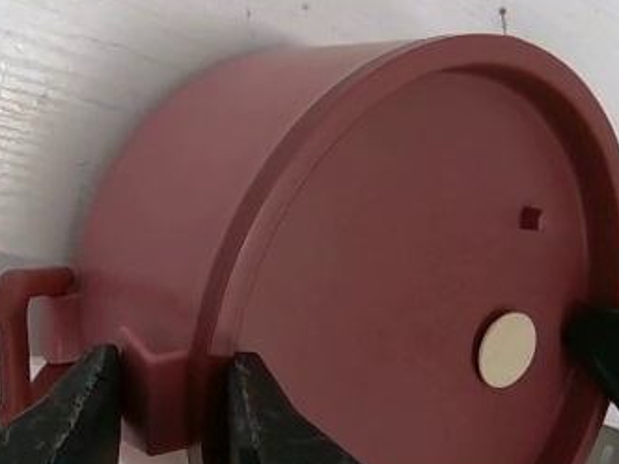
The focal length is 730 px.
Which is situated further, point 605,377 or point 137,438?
point 605,377

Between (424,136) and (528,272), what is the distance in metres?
0.06

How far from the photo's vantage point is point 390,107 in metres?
0.16

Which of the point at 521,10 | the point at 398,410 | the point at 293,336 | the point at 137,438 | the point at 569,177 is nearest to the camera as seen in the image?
the point at 137,438

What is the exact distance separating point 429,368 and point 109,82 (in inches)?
4.30

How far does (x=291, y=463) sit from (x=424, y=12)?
19.8 centimetres

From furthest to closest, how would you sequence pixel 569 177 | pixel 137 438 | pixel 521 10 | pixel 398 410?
pixel 521 10 > pixel 569 177 > pixel 398 410 > pixel 137 438

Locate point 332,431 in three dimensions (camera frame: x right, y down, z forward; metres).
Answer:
(0.005, 0.046, 0.169)

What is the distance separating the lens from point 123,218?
0.17 m

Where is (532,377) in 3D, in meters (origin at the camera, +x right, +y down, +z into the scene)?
(0.062, 0.041, 0.213)

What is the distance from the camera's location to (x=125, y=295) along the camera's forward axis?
15.4 centimetres

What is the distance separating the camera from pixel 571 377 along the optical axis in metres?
0.23

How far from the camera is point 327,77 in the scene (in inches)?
5.99

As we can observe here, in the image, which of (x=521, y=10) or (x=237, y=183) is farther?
(x=521, y=10)

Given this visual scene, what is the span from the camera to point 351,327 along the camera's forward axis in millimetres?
167

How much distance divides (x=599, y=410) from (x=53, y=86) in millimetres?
178

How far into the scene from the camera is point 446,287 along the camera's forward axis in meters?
0.18

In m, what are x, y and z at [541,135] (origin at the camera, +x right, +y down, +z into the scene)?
(0.058, -0.024, 0.197)

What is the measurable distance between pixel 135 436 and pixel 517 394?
0.12 m

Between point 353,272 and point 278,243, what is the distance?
0.076 ft

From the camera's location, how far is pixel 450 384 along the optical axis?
0.19m

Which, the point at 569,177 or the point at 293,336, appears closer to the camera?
the point at 293,336

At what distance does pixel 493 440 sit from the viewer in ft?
0.68
